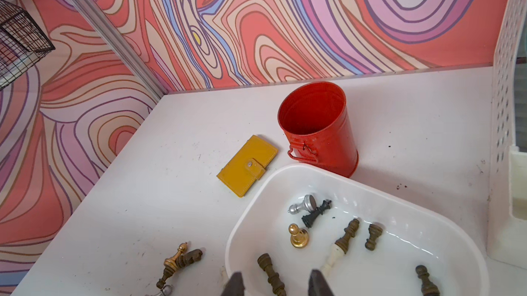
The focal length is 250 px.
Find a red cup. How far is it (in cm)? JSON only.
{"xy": [313, 117], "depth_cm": 39.9}
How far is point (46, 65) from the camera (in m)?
0.599
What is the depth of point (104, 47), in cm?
70.6
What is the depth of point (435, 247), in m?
0.271
